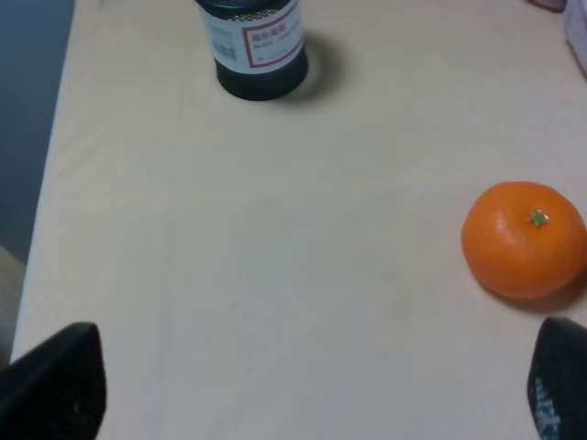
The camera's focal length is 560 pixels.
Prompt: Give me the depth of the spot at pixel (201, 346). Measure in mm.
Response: 363 mm

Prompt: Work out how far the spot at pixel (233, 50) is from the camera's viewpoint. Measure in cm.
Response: 44.4 cm

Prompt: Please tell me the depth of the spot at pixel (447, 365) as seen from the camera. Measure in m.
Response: 0.341 m

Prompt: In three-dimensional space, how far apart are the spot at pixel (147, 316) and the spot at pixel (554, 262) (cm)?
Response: 25.9 cm

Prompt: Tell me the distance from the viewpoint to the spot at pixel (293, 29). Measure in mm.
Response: 440 mm

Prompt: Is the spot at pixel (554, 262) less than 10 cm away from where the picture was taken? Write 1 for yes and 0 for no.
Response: 0

